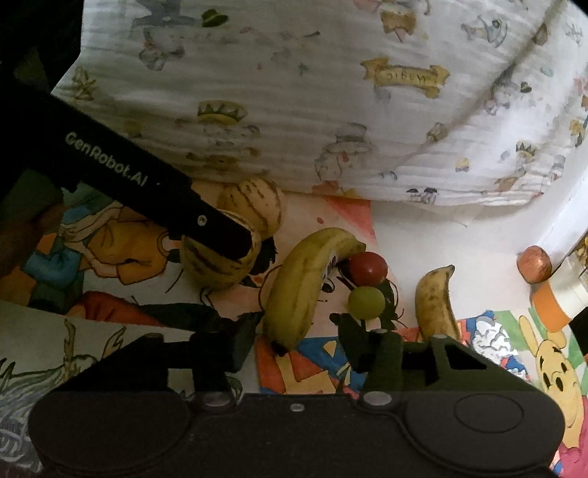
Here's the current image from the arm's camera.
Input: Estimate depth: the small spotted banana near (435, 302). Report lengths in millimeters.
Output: 206
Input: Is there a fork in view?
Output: No, there isn't.
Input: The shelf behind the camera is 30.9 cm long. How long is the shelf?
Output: 30.9 cm
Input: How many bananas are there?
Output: There are two bananas.
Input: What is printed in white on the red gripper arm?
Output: The arm is black, not red, and it reads "GenRobot.AI".
